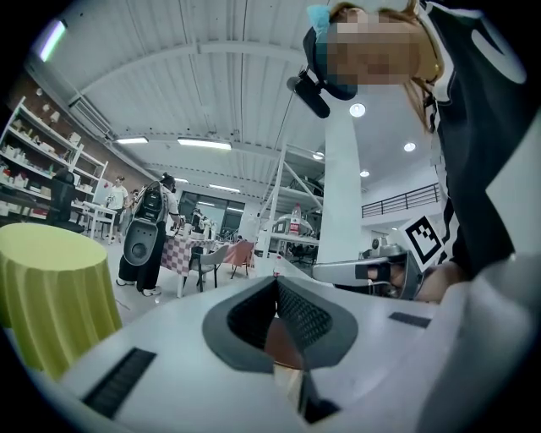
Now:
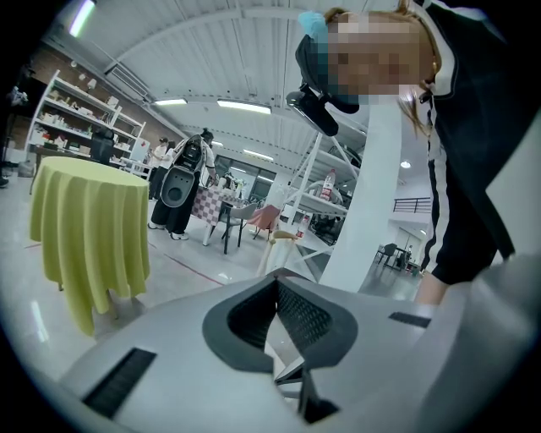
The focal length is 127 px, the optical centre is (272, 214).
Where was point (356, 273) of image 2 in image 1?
hidden
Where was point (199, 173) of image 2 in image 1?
[162, 223]
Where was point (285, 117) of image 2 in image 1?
[246, 151]
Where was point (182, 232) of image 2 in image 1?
[153, 287]
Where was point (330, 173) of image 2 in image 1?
[296, 207]
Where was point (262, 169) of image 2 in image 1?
[230, 201]
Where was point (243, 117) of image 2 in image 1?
[205, 153]
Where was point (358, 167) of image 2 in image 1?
[321, 195]
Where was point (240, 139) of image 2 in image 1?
[204, 174]
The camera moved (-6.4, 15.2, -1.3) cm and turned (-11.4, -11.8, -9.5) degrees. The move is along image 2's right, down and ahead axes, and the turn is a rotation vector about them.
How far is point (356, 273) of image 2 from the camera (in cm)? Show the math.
Same point in image 1: hidden, so can't triangulate
Depth ≈ 83.8 cm
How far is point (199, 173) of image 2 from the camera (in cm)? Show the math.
Same point in image 1: (162, 223)
Lens distortion: too large to triangulate
Depth ≈ 143.2 cm
